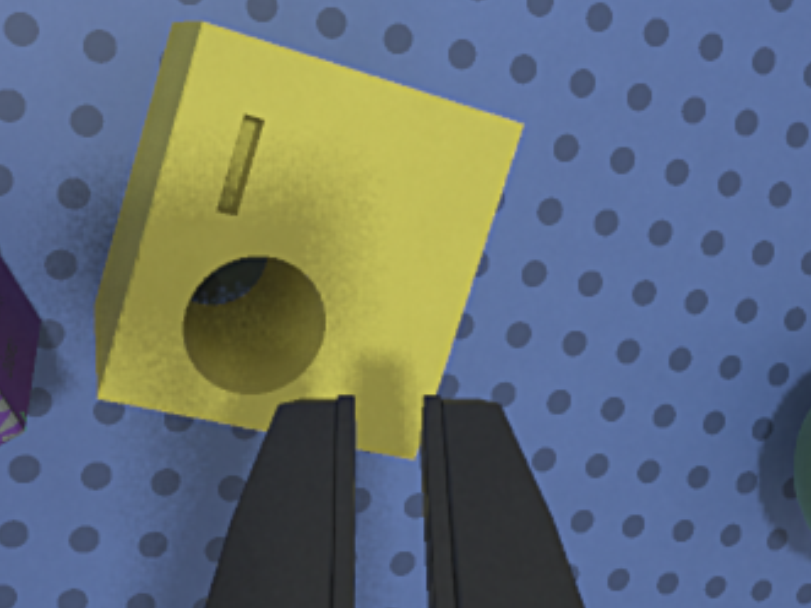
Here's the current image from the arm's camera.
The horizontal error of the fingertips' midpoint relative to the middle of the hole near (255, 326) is 1.0 cm.
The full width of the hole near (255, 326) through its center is 2.8 cm.
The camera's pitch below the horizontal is 66 degrees.
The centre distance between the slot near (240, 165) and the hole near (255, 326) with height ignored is 3.2 cm.
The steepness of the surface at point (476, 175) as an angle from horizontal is 0 degrees.
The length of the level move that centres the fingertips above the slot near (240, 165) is 3.0 cm.
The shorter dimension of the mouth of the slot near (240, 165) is 0.4 cm.
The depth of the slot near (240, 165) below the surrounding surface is 0.8 cm.
